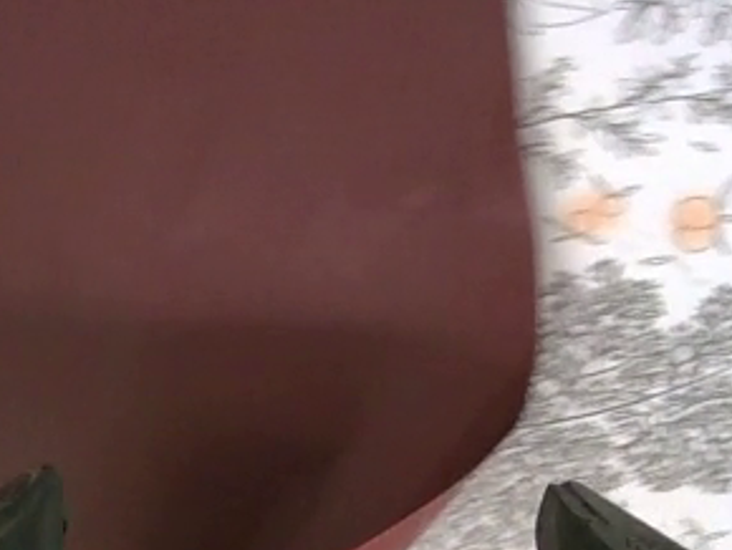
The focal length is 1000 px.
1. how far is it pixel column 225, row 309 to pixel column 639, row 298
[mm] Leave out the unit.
122
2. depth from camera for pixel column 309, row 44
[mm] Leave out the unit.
294
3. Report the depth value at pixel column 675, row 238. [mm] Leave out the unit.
279
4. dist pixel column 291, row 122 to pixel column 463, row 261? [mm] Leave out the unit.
65
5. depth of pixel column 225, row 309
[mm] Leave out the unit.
307
